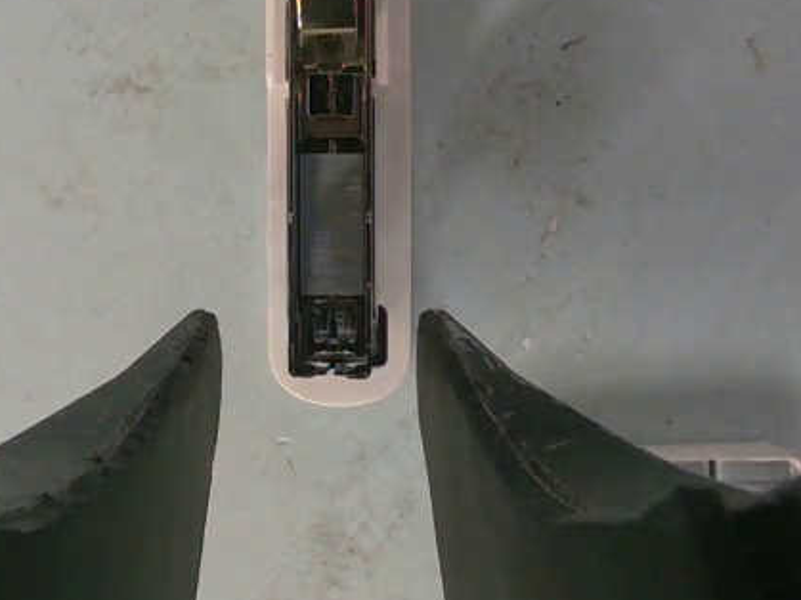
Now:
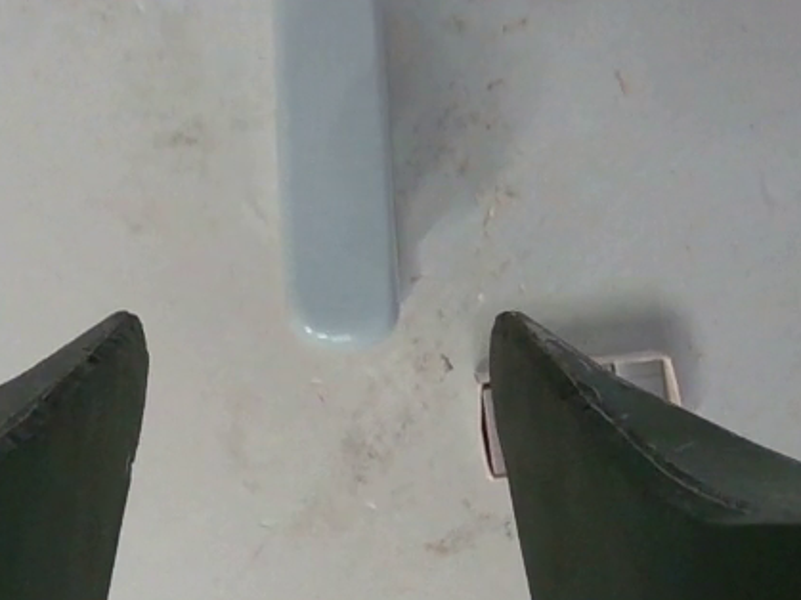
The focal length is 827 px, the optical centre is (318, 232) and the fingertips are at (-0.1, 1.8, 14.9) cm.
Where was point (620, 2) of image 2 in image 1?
out of view
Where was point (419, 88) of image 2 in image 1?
[464, 41]
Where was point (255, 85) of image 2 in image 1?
[235, 18]
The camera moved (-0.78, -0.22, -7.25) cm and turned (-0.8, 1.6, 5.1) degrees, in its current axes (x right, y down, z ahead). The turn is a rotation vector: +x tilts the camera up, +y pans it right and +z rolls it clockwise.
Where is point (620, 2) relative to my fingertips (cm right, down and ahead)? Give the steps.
Same point in image 1: out of view, so can't triangulate
Depth by eye ~ 24.2 cm
Right of the camera = (x - centre x) * depth / focal length = (620 - 318) * 24.2 / 827 = 8.8 cm
Down from the camera = (y - centre y) * depth / focal length = (2 - 232) * 24.2 / 827 = -6.7 cm
From the fingertips = (right, down, depth) - fingertips = (8.8, -6.7, 24.2) - (-0.1, 1.8, 14.9) = (8.9, -8.5, 9.3) cm
Between the fingers? no
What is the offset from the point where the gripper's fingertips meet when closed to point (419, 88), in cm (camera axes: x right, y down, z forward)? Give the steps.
Same point in image 1: (464, 41)
Lens distortion: small
Corrected for the turn = (464, 41) rotated by (0.8, -1.6, -5.1) degrees = (423, 18)
Parallax in y = 18 - 88 = -70 px
Pixels from centre = 18 - 232 = -214 px
Depth = (focal length * move down - pixels from centre * move ahead) / parallax = (827 * (-0.22) - (-214) * (-7.25)) / (-70) = (-181.94 - 1551.5) / (-70) = -1733.44 / (-70) = 24.8 cm
Right of the camera = (x - centre x) * depth / focal length = (419 - 318) * 24.8 / 827 = 3.0 cm
Down from the camera = (y - centre y) * depth / focal length = (88 - 232) * 24.8 / 827 = -4.3 cm
From the fingertips = (right, down, depth) - fingertips = (3.0, -4.3, 24.8) - (-0.1, 1.8, 14.9) = (3.1, -6.1, 9.9) cm
Between the fingers? no
